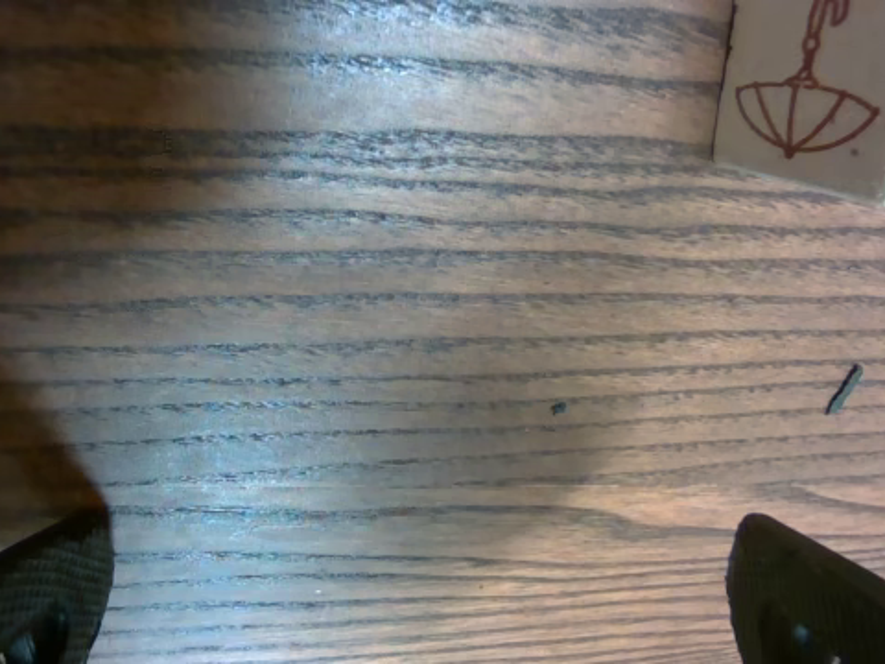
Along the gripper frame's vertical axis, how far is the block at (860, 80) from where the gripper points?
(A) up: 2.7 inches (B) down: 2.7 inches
A
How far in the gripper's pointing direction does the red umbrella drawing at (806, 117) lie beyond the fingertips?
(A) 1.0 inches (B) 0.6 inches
B
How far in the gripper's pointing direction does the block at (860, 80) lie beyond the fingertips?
0.4 inches
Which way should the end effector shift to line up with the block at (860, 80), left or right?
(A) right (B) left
A
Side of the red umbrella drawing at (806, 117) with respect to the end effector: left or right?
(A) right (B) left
A
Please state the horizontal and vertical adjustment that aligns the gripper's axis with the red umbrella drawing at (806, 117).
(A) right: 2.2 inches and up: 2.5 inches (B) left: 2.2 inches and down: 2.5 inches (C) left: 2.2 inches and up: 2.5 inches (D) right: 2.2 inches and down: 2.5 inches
A
